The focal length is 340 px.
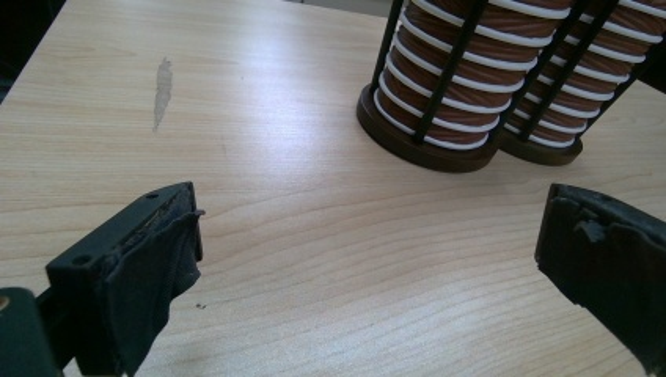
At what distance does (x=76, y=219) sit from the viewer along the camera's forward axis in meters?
0.139

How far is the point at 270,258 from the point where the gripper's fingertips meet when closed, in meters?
0.058

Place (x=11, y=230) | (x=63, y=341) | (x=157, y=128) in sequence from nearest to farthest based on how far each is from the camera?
(x=63, y=341), (x=11, y=230), (x=157, y=128)

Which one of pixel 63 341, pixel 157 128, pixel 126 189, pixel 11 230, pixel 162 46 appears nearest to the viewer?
pixel 63 341

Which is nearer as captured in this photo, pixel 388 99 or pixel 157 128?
pixel 157 128

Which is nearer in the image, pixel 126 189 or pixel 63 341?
pixel 63 341

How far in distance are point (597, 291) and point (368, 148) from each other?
0.542 ft

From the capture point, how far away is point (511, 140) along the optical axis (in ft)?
0.861

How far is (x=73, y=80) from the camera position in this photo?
208mm

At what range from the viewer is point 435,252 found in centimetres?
17.1

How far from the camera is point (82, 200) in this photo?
14.6 centimetres

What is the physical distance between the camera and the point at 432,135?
220 mm

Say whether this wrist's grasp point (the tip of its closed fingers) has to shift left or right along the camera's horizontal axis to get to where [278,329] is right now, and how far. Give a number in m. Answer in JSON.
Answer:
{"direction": "left", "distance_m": 0.030}

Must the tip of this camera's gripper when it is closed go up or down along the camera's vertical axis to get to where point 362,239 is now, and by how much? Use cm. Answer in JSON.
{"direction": "down", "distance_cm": 2.3}

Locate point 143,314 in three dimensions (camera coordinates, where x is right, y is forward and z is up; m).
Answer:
(-0.038, 0.068, -0.025)

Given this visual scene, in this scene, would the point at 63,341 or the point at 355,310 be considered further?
the point at 355,310

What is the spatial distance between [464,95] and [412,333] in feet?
0.451

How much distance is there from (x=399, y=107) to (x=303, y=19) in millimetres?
239

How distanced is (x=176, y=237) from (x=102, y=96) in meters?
0.175

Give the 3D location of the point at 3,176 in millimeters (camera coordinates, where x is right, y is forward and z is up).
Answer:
(-142, 146, 5)

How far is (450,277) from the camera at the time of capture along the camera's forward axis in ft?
0.529

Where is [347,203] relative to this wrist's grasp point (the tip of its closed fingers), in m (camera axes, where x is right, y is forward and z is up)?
(-0.002, 0.071, -0.006)

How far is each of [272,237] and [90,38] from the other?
0.224 m

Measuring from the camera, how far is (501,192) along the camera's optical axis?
0.736 feet

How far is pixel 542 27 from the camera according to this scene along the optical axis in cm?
17.5

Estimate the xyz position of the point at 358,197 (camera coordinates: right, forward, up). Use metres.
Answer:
(0.014, 0.189, -0.005)

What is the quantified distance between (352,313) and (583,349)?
0.344 feet
